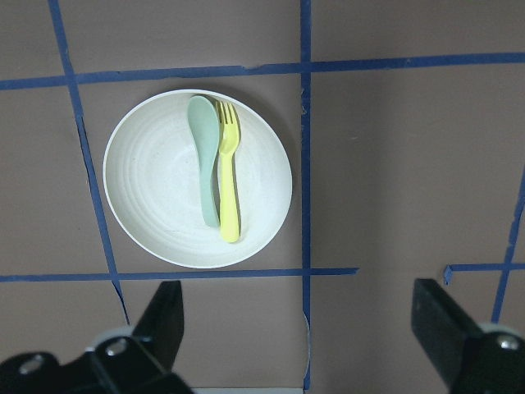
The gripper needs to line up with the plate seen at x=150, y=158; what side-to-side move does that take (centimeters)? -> left 14.8
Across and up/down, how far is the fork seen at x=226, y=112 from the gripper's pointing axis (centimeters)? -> left 6.0, up 7.3
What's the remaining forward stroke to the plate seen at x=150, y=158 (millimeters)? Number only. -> 269
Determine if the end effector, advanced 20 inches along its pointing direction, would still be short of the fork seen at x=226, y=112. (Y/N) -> N.
